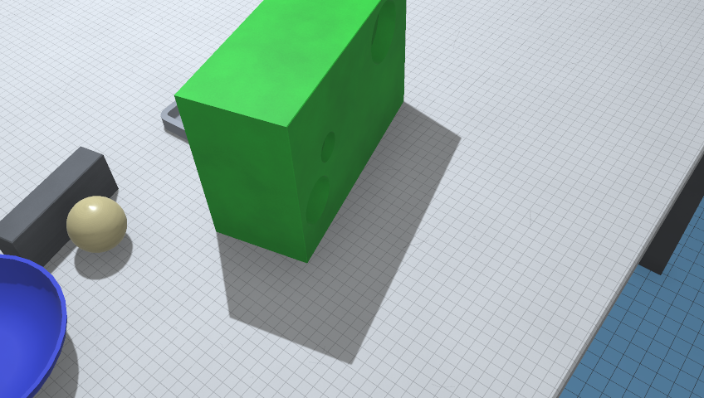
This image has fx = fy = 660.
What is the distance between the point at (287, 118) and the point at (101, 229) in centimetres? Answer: About 18 centimetres.
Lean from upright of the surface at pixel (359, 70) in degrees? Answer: About 0 deg.
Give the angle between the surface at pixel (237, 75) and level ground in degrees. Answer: About 0 deg.
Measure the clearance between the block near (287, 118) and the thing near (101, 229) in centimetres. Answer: About 6 centimetres.
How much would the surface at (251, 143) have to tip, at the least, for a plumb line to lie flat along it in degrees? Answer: About 0 deg.
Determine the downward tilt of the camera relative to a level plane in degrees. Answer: About 49 deg.
